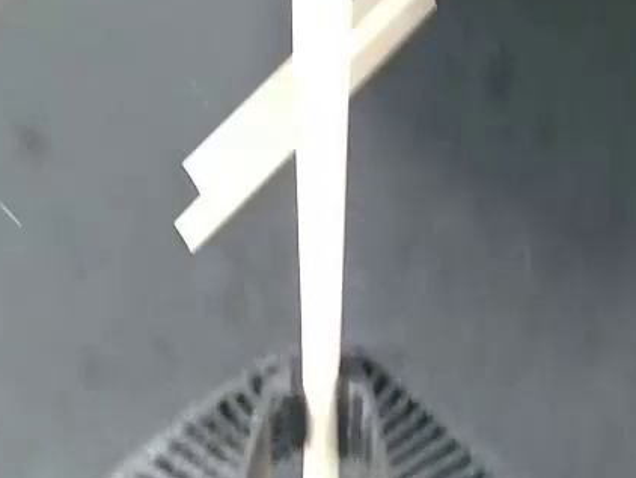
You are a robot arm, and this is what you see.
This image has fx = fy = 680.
viewer distance to the spot at pixel 92,74:
42.2 cm
larger camera distance the spot at pixel 562,272 or the spot at pixel 198,147:
the spot at pixel 198,147
the spot at pixel 65,288 observed depth:
38.4 cm
3D dist the spot at pixel 92,74 to the spot at pixel 198,147:
9.5 cm
